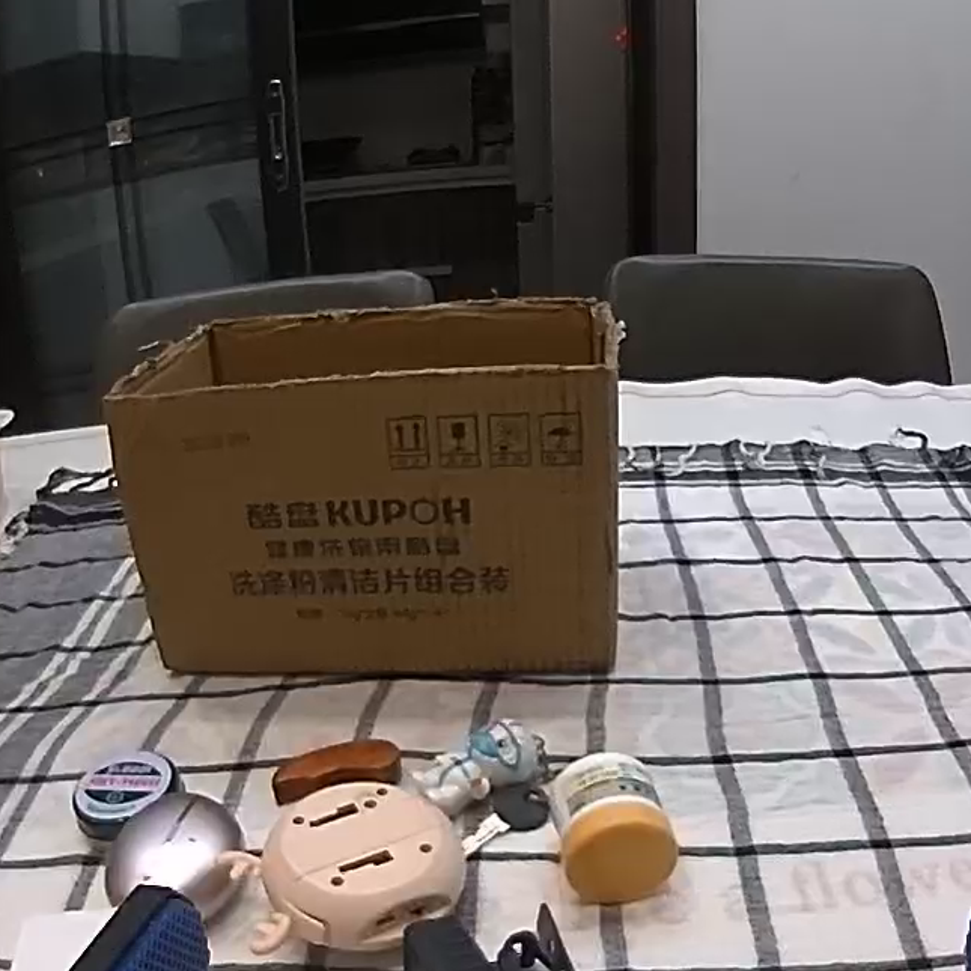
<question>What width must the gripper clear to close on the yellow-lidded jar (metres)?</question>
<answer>About 0.036 metres</answer>
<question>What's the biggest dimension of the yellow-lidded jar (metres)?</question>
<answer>About 0.054 metres</answer>
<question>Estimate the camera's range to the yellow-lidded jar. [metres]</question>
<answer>About 0.304 metres</answer>
